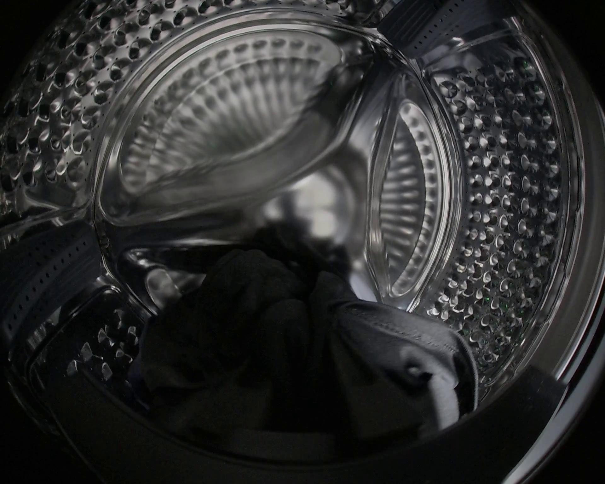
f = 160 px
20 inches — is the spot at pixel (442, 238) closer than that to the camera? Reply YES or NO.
YES
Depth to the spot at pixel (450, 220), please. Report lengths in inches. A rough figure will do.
The camera is 8 inches from the spot at pixel (450, 220).
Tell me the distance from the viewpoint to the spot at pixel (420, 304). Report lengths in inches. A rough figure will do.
Around 9 inches.
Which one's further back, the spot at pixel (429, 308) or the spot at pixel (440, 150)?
It would be the spot at pixel (429, 308).
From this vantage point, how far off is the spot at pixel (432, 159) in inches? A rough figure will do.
Roughly 8 inches from the viewpoint.
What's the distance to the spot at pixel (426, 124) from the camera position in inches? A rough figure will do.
The depth is 7 inches.
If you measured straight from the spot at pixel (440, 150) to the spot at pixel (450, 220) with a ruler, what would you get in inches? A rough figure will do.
Straight line: 5 inches.
